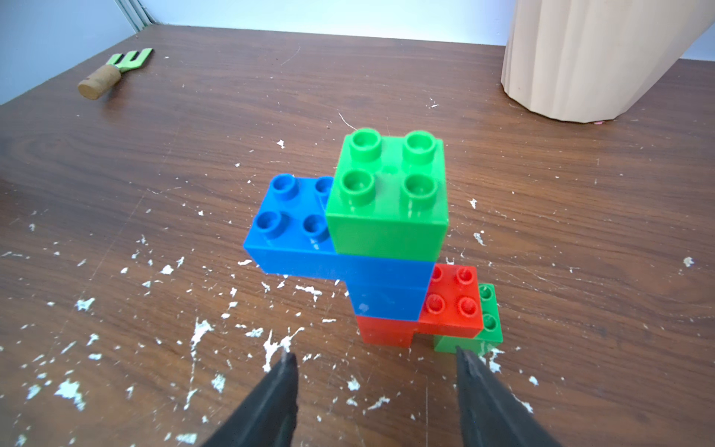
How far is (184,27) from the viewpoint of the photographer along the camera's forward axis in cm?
58.4

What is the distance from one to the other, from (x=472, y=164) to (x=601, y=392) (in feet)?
0.647

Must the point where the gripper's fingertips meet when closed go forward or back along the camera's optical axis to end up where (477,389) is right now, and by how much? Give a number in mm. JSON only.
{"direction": "back", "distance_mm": 21}

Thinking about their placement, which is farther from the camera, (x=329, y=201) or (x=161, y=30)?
(x=161, y=30)

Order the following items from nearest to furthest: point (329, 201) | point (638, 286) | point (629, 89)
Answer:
point (329, 201) → point (638, 286) → point (629, 89)

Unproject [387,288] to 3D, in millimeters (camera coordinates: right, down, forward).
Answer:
(7, 24, 100)

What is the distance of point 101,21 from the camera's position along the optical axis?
53.8 cm

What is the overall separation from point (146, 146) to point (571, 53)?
500 millimetres

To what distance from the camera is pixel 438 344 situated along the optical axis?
0.530ft

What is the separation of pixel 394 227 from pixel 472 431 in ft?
0.221

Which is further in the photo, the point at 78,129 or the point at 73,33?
the point at 73,33

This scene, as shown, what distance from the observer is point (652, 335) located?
6.56 inches

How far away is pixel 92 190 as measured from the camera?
0.286 m

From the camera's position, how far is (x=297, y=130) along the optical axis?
32.6cm

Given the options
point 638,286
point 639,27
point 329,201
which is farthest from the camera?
point 639,27

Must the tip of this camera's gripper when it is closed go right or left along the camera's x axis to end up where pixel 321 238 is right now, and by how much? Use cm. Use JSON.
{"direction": "left", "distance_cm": 1.7}

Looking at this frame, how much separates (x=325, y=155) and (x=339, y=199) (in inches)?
9.36

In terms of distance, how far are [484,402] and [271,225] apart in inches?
3.30

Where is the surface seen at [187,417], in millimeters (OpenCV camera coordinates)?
(-116, 114, 159)

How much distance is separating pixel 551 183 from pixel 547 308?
0.125 m

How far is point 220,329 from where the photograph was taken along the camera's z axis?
0.620ft

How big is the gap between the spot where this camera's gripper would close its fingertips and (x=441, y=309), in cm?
4.8

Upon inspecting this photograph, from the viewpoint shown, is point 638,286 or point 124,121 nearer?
point 638,286

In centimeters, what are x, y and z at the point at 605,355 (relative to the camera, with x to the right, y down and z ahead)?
(15.2, 7.9, 16.2)

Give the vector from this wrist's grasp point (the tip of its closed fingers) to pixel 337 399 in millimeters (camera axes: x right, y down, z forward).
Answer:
(-21, 52, 64)

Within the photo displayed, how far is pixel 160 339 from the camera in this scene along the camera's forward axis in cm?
18.8

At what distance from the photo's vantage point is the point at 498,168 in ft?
0.859
